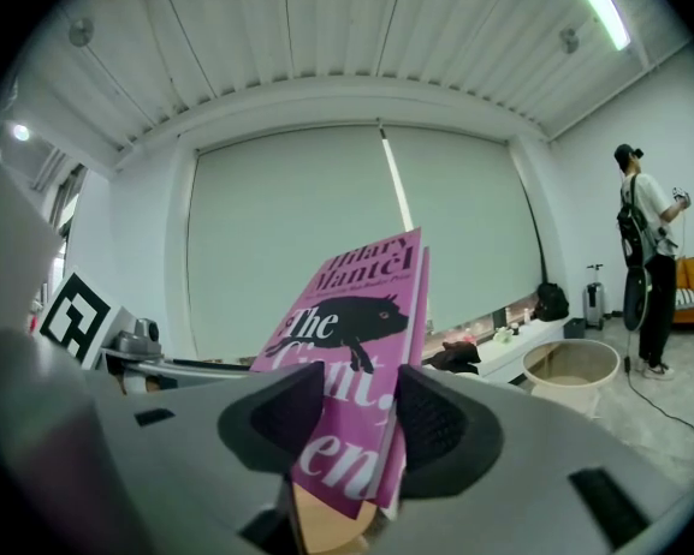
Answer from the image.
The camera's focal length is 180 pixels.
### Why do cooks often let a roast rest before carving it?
Resting helps the meat hold on to its juices when it is cut.

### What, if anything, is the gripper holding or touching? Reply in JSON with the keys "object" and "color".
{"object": "book", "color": "pink-purple"}

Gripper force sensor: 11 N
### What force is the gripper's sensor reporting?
11 N

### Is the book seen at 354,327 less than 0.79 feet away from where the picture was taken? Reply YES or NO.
YES

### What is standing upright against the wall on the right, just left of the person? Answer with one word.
Suitcase

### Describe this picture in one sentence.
A wide-angle view from a gripper shows a pink-purple book between its jaws, in a white room with large window blinds and a person standing on the right.

